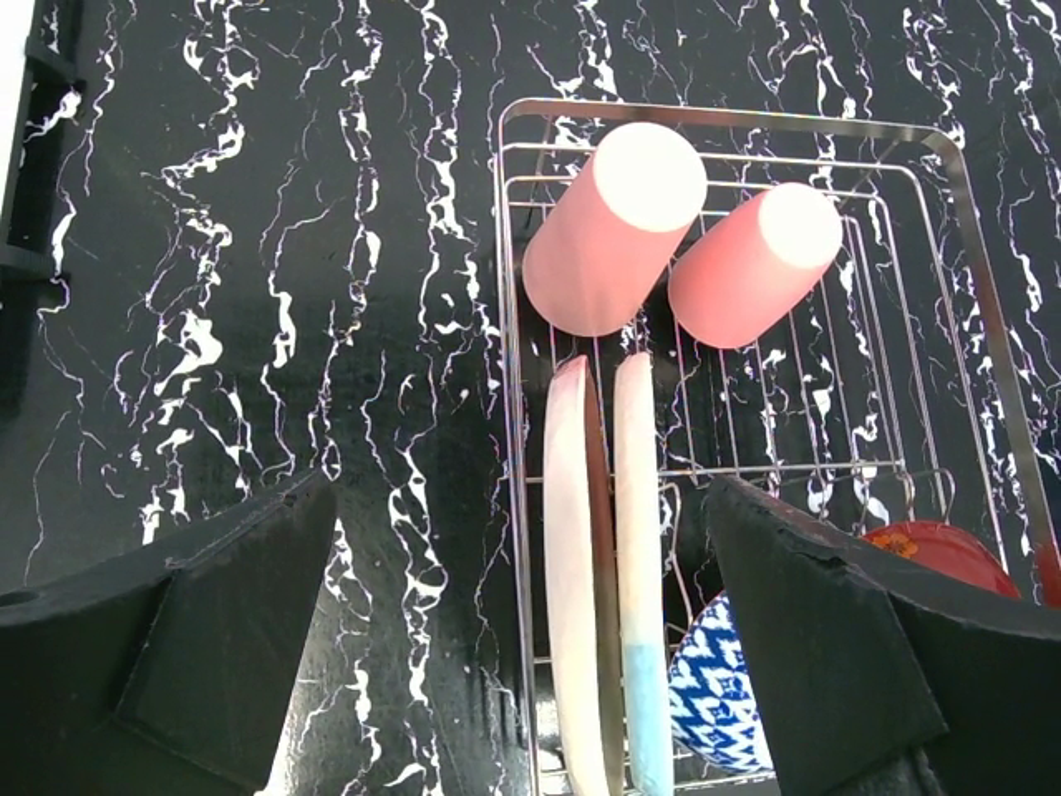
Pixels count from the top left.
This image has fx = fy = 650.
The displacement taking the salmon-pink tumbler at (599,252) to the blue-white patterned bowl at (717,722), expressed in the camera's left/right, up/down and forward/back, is 5.6 cm right, 23.8 cm down and 2.5 cm back.
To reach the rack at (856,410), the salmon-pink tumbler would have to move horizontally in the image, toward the right.
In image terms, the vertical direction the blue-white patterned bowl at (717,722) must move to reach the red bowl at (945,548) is up.
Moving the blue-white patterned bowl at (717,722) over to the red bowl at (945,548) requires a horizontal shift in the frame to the right.
